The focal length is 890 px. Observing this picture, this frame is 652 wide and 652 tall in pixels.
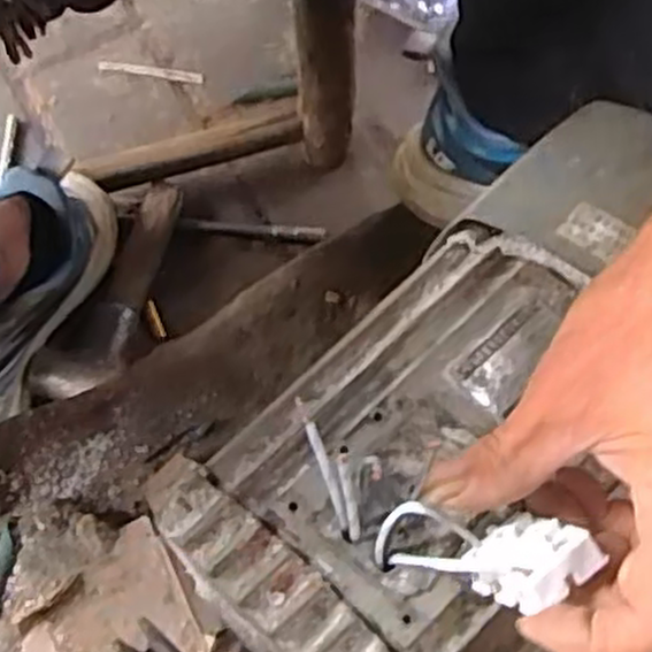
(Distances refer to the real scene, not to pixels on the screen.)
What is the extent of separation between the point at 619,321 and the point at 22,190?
470mm

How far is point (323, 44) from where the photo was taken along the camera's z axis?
671 mm

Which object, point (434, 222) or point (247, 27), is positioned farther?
point (247, 27)

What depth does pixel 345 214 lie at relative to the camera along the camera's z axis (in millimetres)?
798

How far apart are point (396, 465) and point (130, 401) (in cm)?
25.4

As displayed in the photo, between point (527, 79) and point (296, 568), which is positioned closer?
point (296, 568)

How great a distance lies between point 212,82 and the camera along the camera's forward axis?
0.839m

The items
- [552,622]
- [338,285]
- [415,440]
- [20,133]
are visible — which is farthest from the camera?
[20,133]

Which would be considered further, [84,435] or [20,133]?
[20,133]

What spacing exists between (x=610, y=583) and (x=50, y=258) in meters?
0.465

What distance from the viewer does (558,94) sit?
1.524ft

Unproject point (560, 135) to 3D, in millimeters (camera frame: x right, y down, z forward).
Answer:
(107, -86, 433)

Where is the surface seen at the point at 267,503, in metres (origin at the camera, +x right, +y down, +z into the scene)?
(-0.023, 0.071, 0.350)

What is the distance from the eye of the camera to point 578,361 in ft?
0.942

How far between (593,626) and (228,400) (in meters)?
0.315

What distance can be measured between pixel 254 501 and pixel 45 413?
0.244 meters

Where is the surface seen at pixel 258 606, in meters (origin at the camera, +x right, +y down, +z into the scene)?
(-0.025, 0.104, 0.322)

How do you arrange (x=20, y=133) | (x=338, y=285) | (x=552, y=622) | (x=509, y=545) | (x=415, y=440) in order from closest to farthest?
(x=552, y=622) < (x=509, y=545) < (x=415, y=440) < (x=338, y=285) < (x=20, y=133)

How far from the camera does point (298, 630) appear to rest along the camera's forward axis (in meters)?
0.318

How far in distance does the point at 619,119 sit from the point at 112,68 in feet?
1.784

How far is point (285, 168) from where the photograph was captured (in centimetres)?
81.0

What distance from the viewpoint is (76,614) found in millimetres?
474

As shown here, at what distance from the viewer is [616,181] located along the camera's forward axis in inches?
15.69
